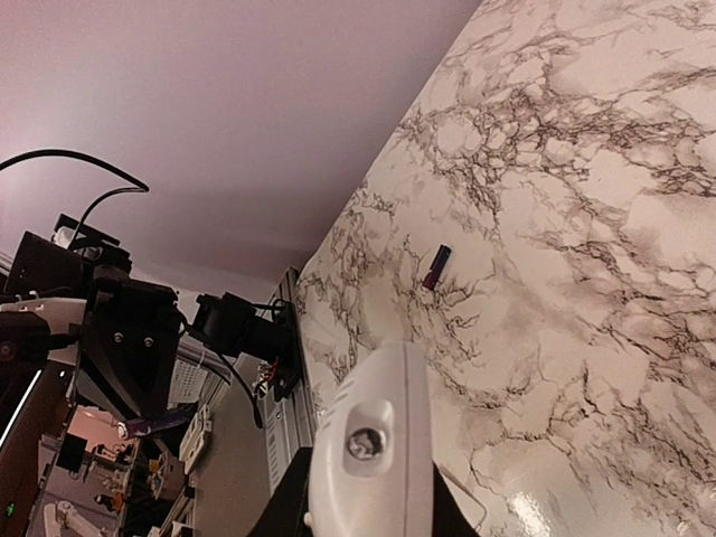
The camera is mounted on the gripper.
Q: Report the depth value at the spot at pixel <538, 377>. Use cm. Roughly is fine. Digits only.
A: 22
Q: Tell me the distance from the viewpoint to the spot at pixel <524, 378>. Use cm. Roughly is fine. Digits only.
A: 22
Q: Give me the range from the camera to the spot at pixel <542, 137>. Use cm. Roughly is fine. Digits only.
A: 30
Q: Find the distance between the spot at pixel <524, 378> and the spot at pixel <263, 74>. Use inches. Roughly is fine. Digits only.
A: 25
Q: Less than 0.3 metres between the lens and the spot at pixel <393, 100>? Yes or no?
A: no
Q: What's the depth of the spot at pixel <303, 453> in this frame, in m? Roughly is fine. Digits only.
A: 0.09
